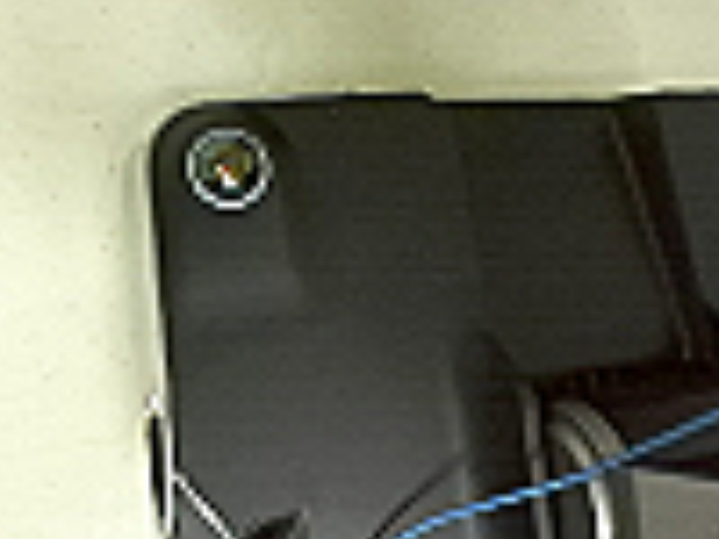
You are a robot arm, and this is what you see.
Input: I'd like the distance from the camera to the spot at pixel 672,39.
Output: 90.7cm
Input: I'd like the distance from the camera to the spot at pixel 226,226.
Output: 44.4cm
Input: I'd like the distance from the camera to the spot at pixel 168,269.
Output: 43.1cm
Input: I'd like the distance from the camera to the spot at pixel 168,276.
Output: 43.1cm
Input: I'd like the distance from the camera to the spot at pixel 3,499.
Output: 66.9cm
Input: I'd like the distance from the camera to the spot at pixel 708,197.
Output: 53.7cm
